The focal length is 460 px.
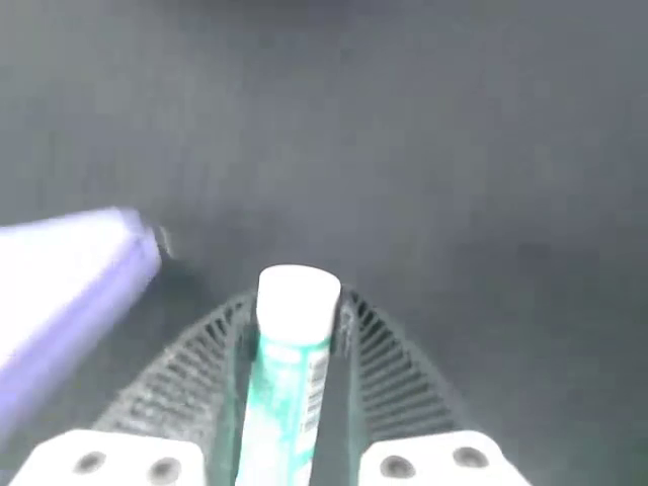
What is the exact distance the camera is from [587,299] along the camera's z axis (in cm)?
23.3

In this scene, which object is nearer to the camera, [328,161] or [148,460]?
[148,460]

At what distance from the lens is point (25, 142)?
0.299 metres

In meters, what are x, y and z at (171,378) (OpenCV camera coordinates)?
(-0.032, 0.030, 0.101)

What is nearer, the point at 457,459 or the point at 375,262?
the point at 457,459

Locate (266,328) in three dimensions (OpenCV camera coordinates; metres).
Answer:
(-0.014, 0.025, 0.127)

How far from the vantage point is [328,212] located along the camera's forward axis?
261 millimetres

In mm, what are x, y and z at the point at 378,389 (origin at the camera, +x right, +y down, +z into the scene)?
(13, 32, 98)

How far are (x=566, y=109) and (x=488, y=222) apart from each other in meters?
0.074

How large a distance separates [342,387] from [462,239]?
3.94 inches

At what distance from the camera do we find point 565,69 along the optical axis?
0.252m

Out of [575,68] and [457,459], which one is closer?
[457,459]

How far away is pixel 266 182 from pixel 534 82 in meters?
0.159

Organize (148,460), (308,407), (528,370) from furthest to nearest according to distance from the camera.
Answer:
1. (528,370)
2. (308,407)
3. (148,460)

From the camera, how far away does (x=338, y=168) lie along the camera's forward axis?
10.39 inches

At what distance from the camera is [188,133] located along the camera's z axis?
0.926ft

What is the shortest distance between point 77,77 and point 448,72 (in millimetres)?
234

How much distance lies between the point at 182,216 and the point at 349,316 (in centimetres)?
17.4

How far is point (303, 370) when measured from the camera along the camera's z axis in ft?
0.416

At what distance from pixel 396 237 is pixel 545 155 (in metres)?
0.090

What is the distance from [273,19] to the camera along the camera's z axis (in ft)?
0.934

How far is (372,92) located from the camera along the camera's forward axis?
268mm

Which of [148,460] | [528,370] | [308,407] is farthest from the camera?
[528,370]
